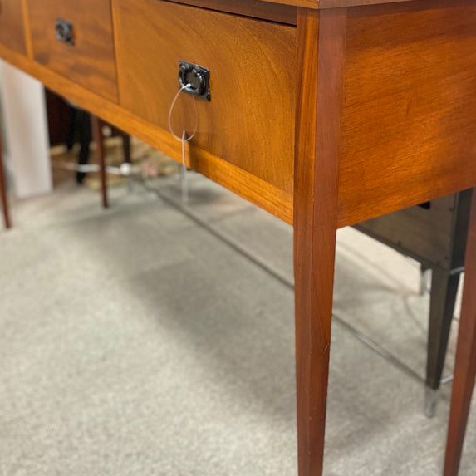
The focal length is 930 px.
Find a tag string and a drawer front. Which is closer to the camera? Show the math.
Tag string: pixel (184, 142), depth ≈ 148.5 cm
Drawer front: pixel (233, 81), depth ≈ 133.1 cm
Comparison: 133.1 < 148.5
Closer: drawer front
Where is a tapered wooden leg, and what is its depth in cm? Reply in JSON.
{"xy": [315, 258], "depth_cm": 126.7}
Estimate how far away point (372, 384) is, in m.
1.980
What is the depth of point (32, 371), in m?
2.037
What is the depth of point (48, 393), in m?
1.962
